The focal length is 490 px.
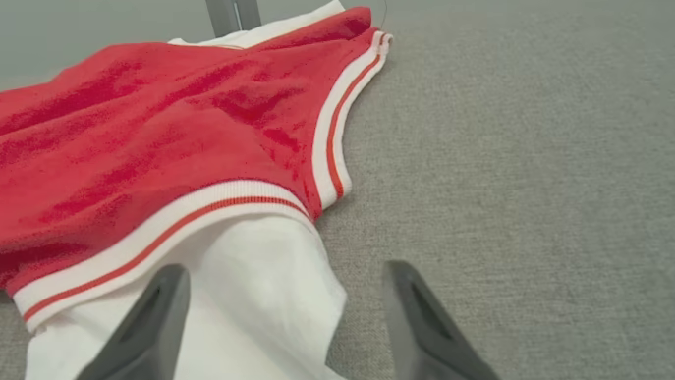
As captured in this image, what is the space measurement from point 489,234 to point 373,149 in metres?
0.07

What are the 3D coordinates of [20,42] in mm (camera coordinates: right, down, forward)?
(-469, -222, 674)

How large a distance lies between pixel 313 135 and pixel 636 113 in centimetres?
15.3

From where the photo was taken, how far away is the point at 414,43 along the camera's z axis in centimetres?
33.8

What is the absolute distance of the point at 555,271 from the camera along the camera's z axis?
0.18m

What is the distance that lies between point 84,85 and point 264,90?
0.12 m

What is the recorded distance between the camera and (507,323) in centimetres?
16.7

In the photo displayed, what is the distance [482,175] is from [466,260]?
0.05m

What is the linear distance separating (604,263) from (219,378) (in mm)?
141

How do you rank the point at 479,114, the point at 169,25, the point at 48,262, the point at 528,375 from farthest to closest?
1. the point at 169,25
2. the point at 479,114
3. the point at 48,262
4. the point at 528,375

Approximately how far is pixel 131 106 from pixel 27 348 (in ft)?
0.49

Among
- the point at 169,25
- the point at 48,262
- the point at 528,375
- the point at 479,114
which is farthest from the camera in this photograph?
the point at 169,25

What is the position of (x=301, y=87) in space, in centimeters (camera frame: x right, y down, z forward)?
(-2.1, -5.7, 27.9)

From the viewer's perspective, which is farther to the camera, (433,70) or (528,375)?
(433,70)

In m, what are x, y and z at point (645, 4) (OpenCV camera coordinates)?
(0.203, -0.123, 0.361)

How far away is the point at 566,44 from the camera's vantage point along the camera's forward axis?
31.8 centimetres

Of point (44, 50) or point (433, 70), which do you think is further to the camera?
point (44, 50)

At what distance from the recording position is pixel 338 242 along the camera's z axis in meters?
0.20

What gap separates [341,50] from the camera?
0.31m

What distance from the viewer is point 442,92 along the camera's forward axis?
0.28 metres

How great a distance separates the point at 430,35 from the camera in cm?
34.5

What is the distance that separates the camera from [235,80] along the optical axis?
0.28 meters
